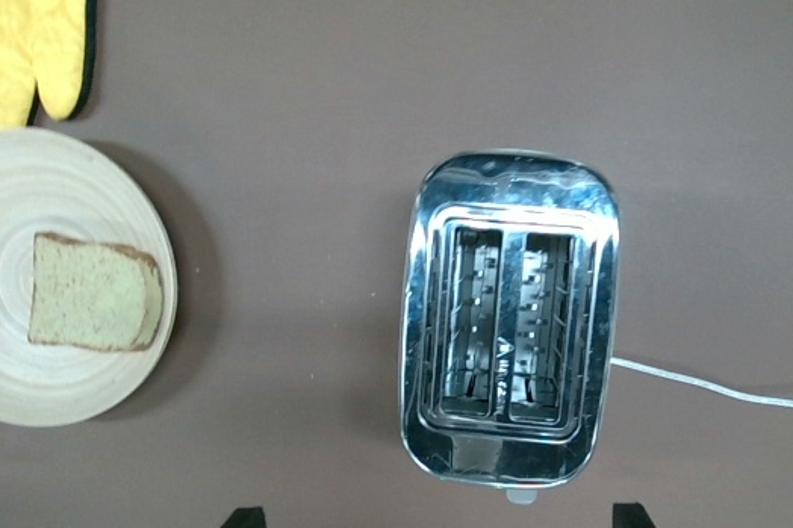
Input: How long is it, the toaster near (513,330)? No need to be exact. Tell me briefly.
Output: Looks like 25 cm.
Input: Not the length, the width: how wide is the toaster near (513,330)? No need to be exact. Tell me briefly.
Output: The toaster near (513,330): about 15 cm.
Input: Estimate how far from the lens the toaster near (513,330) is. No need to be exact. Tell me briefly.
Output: 43 cm or so.
